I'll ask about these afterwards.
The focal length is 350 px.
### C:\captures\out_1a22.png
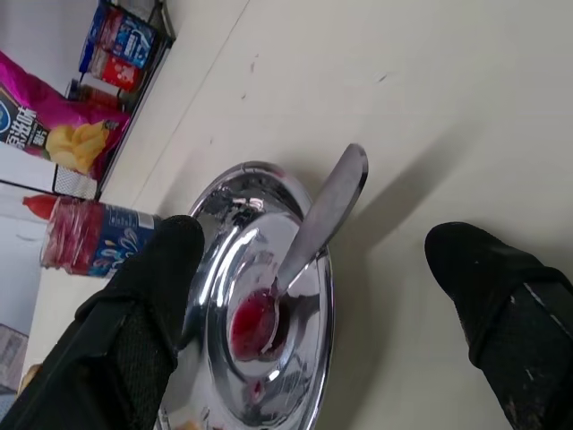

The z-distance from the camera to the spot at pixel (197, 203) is 206 millimeters.
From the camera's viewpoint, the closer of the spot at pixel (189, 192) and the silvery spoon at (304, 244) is the silvery spoon at (304, 244).
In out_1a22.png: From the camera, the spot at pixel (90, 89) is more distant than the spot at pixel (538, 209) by 457 millimeters.
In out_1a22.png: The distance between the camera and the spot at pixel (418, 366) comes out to 98 millimeters.
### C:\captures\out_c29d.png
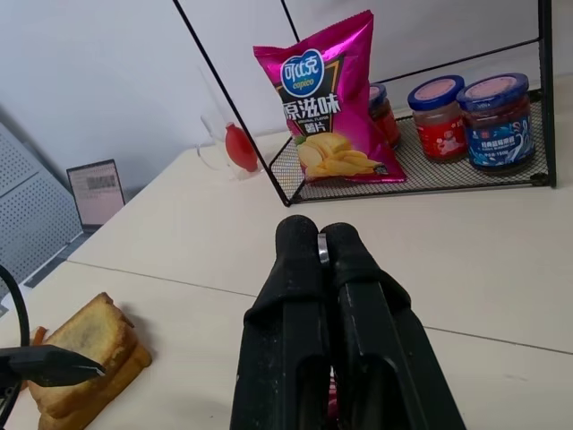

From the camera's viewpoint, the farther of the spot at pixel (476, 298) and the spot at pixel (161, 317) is the spot at pixel (161, 317).
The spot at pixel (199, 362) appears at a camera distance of 325 millimeters.
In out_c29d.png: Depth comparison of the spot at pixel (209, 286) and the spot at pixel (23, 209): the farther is the spot at pixel (23, 209).
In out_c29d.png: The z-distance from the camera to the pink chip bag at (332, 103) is 358 millimeters.
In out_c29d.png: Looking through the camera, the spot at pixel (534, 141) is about 354 millimeters away.
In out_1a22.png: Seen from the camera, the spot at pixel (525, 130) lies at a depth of 94 millimeters.
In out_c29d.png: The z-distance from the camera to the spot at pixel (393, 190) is 394 millimeters.
